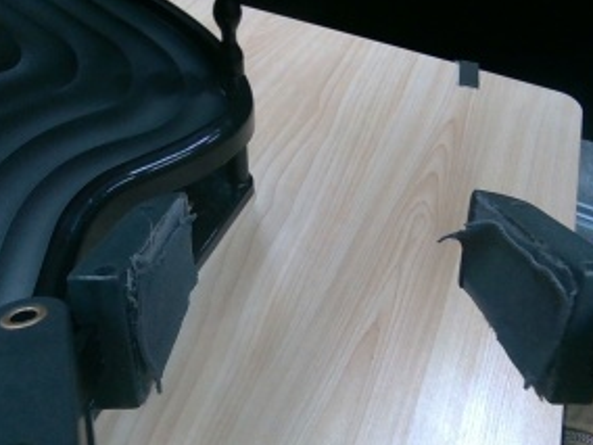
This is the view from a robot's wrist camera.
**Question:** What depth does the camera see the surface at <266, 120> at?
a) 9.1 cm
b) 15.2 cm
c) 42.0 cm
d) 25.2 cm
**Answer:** c) 42.0 cm

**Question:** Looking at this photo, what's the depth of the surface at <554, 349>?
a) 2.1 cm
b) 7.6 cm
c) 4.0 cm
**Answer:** b) 7.6 cm

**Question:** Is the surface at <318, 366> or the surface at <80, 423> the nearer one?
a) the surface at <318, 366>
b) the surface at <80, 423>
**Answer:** b) the surface at <80, 423>

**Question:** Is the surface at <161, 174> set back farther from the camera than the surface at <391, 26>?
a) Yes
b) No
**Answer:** b) No

